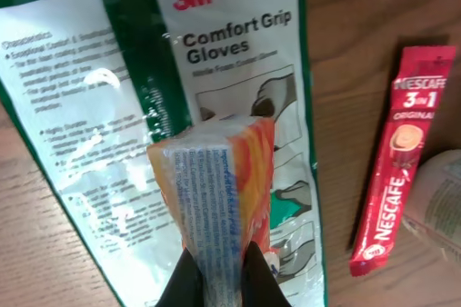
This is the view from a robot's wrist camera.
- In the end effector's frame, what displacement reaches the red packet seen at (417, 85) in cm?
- Right: 10.9cm / up: 4.3cm / forward: 9.2cm
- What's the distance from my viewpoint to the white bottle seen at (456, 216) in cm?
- 16.3cm
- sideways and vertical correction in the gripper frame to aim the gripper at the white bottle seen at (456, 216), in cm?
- Right: 13.4cm / down: 2.4cm
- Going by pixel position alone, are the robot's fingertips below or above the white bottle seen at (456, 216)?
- Below
